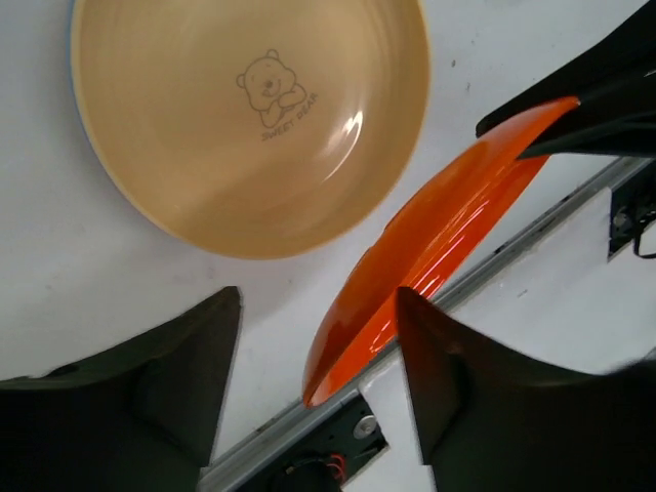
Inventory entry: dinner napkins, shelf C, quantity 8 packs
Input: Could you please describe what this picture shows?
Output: A tan dish with a bear drawing lies on a white surface, while a bright orange dish is held by black fingers at the upper right and two more black gripper fingers show at the bottom.
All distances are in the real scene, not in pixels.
Input: The point at 528,245 from the point at 12,125, distance? Answer in a sentence.
Output: It comes to 47.5 cm.
Input: how far the orange plate at 442,230 from the cream-yellow plate at 246,113
Answer in a sentence.
Output: That's roughly 16.4 cm.
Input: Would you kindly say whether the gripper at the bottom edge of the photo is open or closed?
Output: It is open.
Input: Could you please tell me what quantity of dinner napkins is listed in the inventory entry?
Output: The listed quantity is 8 packs.
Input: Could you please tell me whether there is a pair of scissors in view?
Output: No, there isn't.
